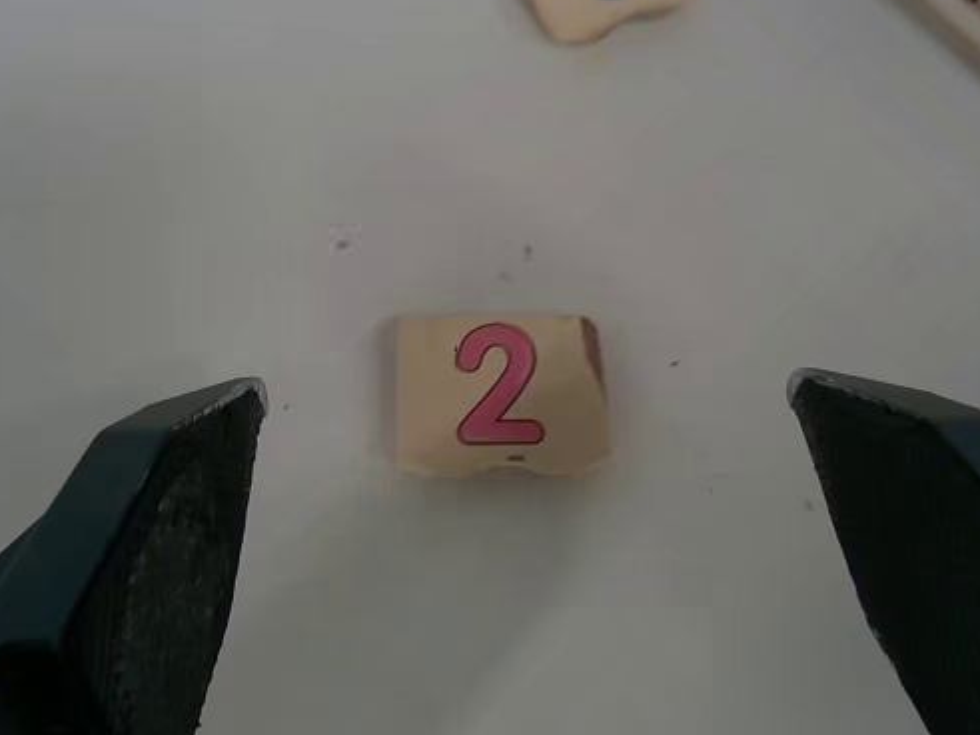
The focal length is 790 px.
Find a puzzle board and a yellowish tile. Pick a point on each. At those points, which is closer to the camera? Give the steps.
Puzzle board: pixel (969, 28), depth ≈ 17.1 cm
Yellowish tile: pixel (493, 390), depth ≈ 12.3 cm
Depths: 12.3 < 17.1
Closer to the camera: yellowish tile
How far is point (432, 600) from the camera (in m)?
0.113
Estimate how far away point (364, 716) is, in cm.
10.4
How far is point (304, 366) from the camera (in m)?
0.125
